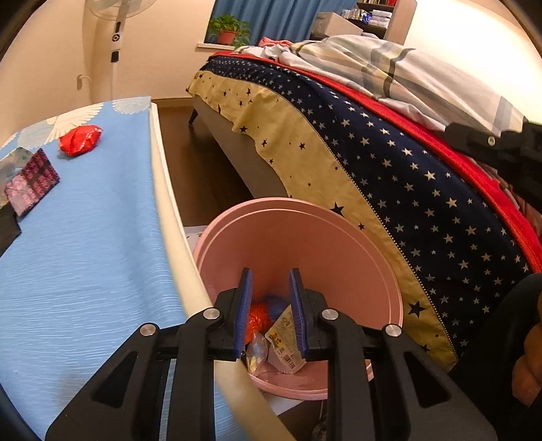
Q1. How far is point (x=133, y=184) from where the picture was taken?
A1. around 7.0 inches

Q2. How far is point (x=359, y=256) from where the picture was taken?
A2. around 11.4 inches

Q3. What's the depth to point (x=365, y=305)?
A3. around 10.6 inches

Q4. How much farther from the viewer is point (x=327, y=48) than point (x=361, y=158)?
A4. around 5.5 inches

